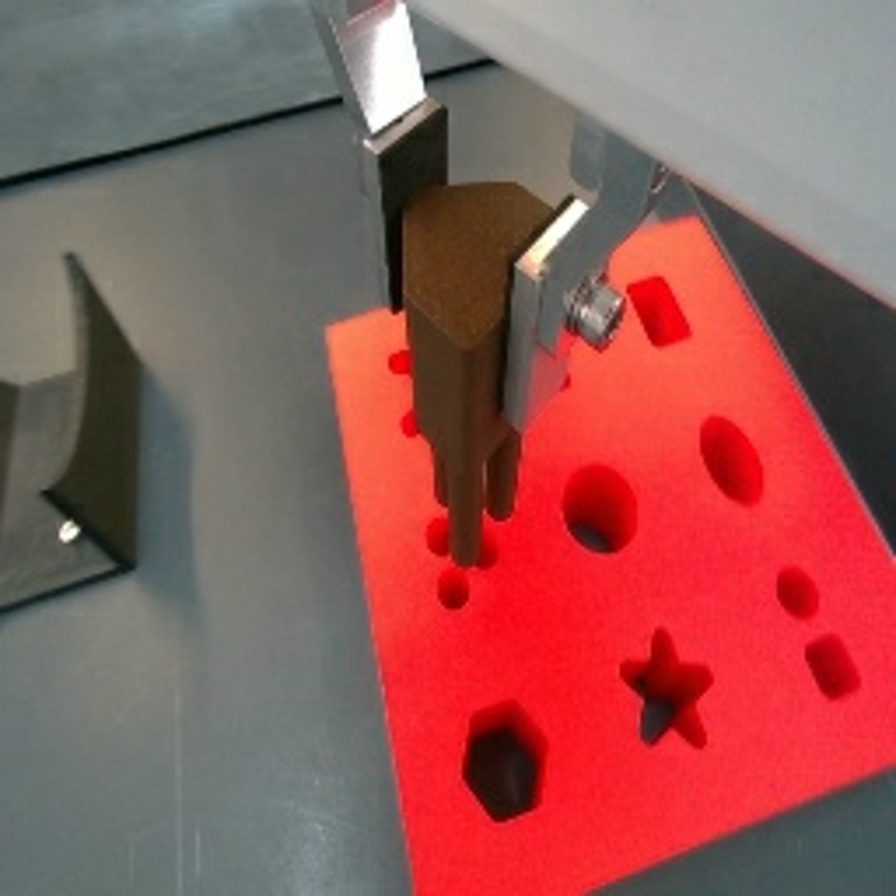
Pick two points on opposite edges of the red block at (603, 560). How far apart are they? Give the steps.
Real size ≈ 23.0 cm
Edge pixels: (367, 599), (868, 518)
Size in pixels = √((868 - 367)² + (599 - 518)²) = 508 px
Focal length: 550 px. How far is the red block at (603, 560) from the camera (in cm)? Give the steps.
Depth = focal length × real size / size in pixels = 550 × 23.0 / 508 = 24.9 cm
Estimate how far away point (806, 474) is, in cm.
25.7
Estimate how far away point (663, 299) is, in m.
0.315
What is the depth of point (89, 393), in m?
0.293
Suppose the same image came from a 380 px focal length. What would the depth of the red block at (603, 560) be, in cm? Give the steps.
Depth = focal length × real size / size in pixels = 380 × 23.0 / 508 = 17.2 cm
